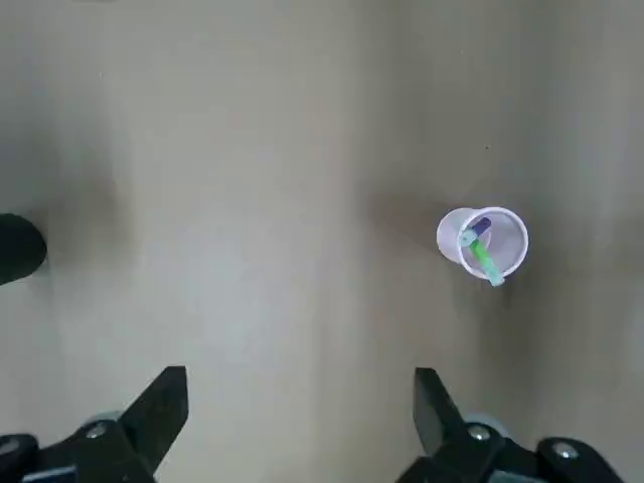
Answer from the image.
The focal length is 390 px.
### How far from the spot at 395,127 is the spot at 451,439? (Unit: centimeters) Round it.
51 cm

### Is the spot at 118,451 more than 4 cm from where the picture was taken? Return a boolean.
True

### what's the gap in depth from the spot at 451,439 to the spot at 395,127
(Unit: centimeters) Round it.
45 cm

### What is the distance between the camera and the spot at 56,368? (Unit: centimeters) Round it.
59 cm

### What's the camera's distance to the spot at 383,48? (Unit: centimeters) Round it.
53 cm

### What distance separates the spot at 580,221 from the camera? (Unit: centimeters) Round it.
58 cm

